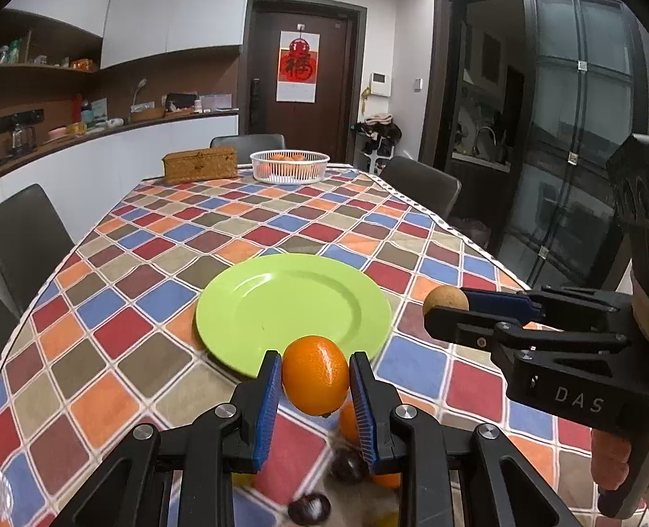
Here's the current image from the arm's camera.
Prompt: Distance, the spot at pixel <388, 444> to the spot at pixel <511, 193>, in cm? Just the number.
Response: 159.0

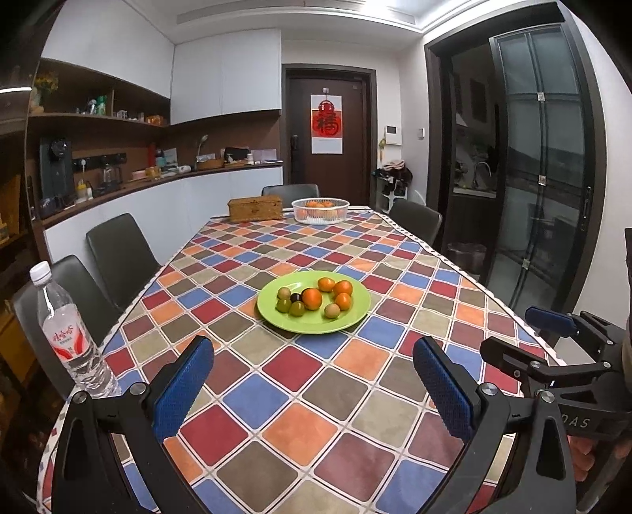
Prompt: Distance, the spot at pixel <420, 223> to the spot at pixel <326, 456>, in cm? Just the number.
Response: 85.7

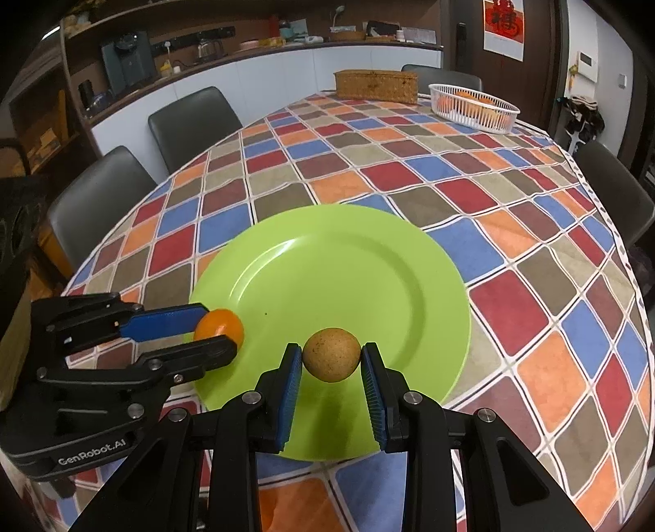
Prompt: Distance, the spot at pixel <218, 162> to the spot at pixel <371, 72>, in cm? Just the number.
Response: 53.1

